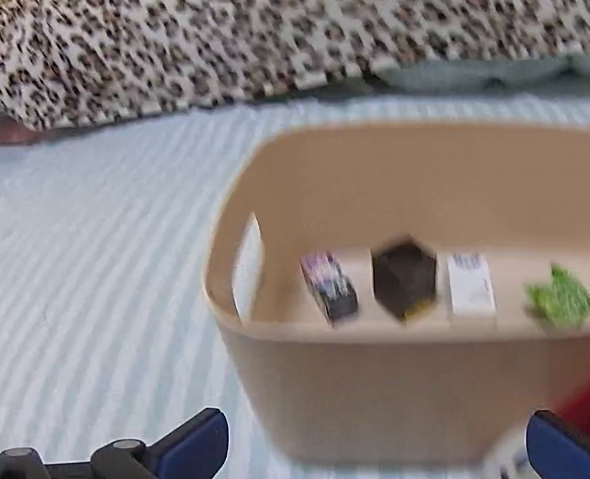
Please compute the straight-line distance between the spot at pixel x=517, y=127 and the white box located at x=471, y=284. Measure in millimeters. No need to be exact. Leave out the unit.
119

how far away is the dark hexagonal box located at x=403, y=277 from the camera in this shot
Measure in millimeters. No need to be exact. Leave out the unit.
321

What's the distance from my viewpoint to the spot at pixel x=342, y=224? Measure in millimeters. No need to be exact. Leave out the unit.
375

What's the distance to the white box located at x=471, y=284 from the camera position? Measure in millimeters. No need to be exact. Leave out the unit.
347

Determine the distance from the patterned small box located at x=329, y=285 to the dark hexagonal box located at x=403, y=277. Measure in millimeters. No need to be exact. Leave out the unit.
53

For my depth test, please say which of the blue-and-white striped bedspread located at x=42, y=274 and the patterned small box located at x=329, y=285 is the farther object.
blue-and-white striped bedspread

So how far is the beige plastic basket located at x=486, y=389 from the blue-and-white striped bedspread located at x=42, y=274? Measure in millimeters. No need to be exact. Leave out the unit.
416

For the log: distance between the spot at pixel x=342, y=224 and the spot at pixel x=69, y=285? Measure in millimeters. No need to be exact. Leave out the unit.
250

